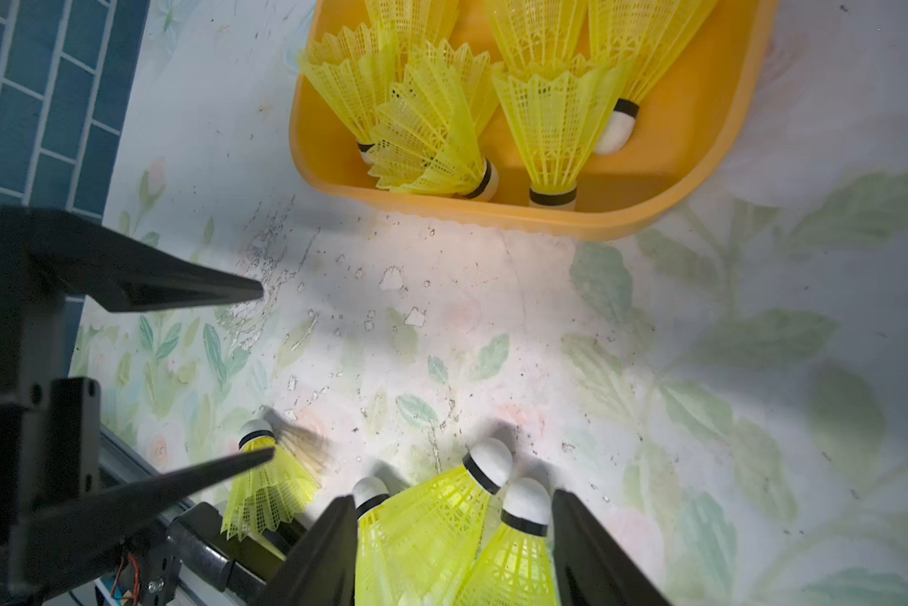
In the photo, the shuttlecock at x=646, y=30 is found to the right of the gripper.
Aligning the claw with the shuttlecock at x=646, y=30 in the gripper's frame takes 4 inches right and 5 inches up.
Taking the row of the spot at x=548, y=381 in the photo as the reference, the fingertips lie below it.
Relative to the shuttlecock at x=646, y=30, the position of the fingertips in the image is lower.
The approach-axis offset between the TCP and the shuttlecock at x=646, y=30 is 6 inches.
